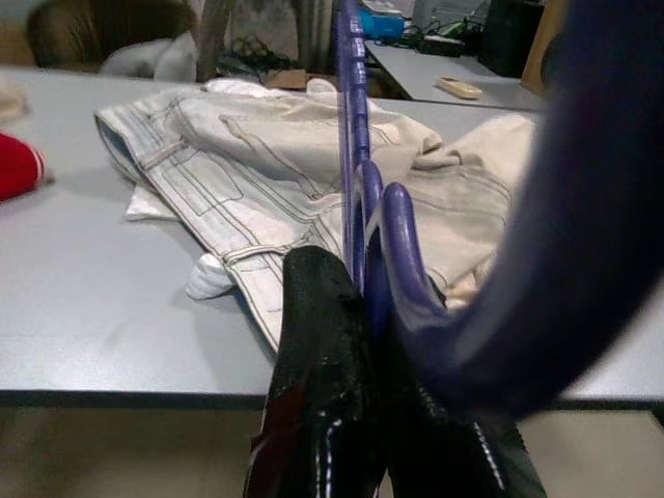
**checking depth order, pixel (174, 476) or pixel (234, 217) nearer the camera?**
pixel (234, 217)

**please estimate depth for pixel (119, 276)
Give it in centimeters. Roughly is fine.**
about 32 centimeters

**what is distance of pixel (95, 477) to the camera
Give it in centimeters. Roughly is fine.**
about 74 centimeters

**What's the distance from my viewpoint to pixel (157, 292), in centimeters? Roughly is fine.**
about 31 centimeters

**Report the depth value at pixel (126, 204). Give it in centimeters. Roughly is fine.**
about 41 centimeters

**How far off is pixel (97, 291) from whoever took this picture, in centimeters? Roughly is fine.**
about 30 centimeters

